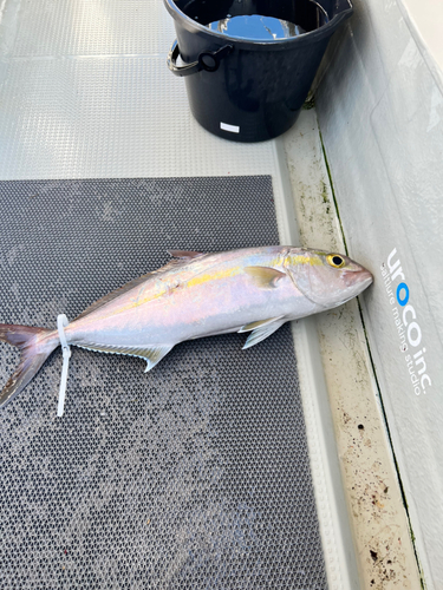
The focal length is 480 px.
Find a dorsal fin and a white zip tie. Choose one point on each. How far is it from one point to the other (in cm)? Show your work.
Dorsal fin: pixel (139, 280), depth ≈ 75.8 cm
White zip tie: pixel (65, 361), depth ≈ 73.8 cm
Gap in the image plane ≈ 16.7 cm
Depth gap = 75.8 - 73.8 = 2.0 cm
Distance = √(gap in the image plane² + depth gap²) = √(16.7² + 2.0²) = 16.8 cm
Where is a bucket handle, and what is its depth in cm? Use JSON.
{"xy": [201, 63], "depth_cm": 76.8}
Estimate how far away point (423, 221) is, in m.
0.648
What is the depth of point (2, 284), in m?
0.799
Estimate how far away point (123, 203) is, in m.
0.879
